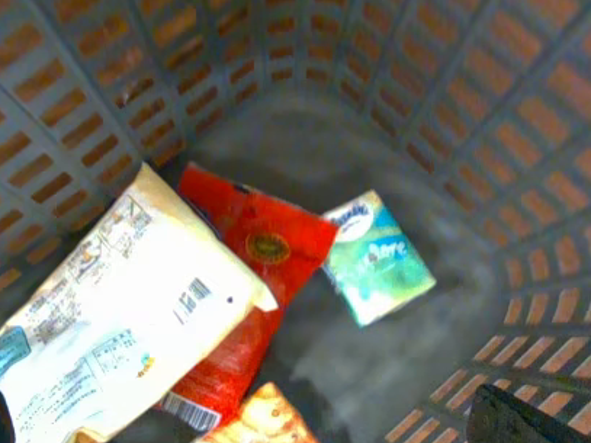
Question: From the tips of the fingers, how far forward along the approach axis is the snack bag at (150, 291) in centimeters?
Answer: 16.3

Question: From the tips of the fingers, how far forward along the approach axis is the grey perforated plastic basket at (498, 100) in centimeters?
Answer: 17.1

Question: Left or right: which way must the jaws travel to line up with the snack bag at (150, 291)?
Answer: left

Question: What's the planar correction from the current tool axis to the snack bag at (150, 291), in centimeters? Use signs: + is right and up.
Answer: (-5.4, -7.0)

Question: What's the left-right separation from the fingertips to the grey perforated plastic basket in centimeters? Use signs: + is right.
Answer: +12.7

